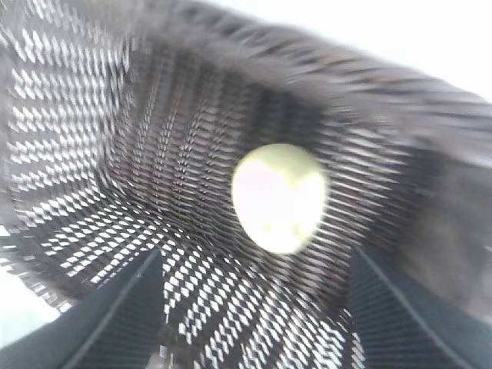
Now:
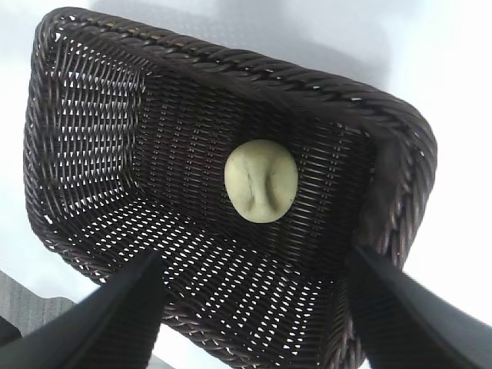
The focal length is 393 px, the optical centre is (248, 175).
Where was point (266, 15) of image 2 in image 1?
out of view
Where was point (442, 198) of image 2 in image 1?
out of view
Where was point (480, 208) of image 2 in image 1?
out of view
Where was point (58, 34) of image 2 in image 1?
out of view
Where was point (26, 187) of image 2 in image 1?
out of view
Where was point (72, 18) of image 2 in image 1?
out of view
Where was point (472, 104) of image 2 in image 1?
out of view
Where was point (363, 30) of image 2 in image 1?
out of view
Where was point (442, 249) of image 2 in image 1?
out of view
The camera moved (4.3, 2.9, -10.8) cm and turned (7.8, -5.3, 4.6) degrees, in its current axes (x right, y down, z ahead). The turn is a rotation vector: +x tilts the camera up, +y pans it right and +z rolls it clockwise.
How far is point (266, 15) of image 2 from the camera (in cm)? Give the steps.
Same point in image 1: out of view, so can't triangulate
Depth ≈ 33.3 cm
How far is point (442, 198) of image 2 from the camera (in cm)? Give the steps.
Same point in image 1: out of view, so can't triangulate
Depth ≈ 28.7 cm
